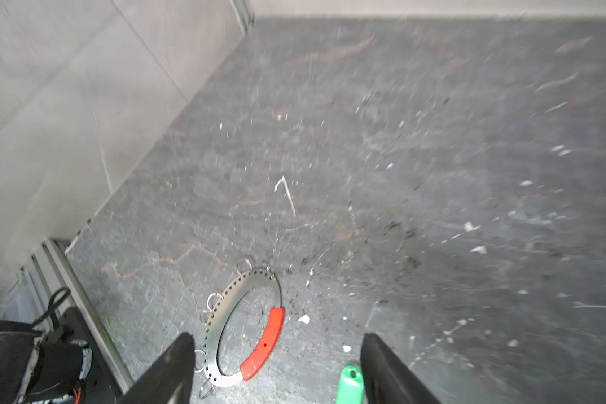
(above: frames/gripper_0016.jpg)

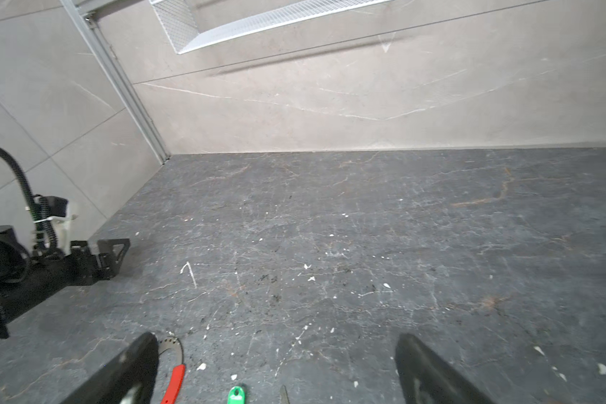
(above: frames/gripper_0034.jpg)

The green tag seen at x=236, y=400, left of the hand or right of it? left
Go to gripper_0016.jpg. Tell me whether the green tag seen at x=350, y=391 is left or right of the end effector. right
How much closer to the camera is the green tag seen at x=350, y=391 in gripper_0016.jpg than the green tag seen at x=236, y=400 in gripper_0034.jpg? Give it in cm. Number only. 6.7
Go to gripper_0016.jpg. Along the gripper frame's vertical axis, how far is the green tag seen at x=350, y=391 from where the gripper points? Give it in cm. 16.6 down
